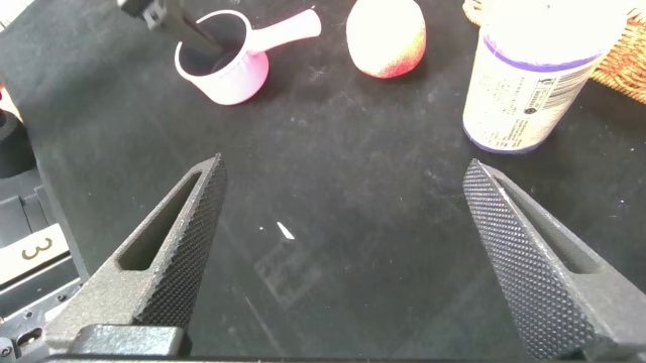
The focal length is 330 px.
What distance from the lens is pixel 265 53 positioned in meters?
0.381

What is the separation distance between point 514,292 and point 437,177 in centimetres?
18.5

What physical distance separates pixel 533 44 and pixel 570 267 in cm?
13.3

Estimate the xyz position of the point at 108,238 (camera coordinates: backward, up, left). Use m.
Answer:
(-0.362, -0.060, 0.236)

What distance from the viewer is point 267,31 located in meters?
0.310

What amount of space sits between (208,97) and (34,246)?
12.04 inches

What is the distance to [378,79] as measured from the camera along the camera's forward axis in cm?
32.3

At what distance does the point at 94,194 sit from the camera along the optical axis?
393 millimetres

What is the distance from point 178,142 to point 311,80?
169mm

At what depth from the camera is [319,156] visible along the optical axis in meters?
0.313

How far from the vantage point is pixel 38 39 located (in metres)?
0.554

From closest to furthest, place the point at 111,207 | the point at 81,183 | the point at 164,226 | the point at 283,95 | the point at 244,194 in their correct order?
1. the point at 164,226
2. the point at 244,194
3. the point at 283,95
4. the point at 111,207
5. the point at 81,183

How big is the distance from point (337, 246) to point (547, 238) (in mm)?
198

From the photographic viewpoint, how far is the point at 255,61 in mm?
336

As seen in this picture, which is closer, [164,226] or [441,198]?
[164,226]

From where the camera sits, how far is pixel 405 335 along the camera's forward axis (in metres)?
0.240

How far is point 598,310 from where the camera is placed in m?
0.070

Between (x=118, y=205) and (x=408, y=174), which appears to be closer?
(x=408, y=174)

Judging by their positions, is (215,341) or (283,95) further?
(283,95)

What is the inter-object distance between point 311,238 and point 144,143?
249mm

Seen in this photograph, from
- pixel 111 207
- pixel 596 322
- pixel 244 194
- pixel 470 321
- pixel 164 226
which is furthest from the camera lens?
pixel 111 207

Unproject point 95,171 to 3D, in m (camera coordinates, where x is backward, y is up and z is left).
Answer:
(-0.405, 0.016, 0.280)

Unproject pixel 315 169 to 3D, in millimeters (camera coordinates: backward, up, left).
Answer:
(-310, 14, 5)
